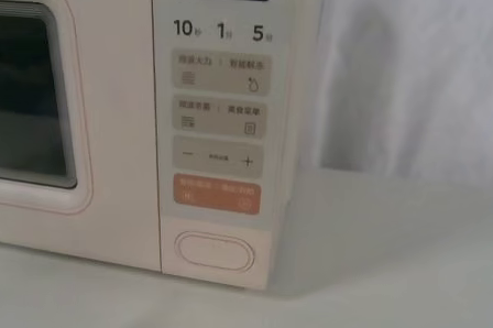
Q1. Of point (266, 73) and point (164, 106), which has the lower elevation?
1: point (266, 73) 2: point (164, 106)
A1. 2

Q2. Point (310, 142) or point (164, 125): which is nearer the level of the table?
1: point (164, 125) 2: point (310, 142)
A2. 2

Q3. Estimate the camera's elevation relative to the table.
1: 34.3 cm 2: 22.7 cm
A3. 2

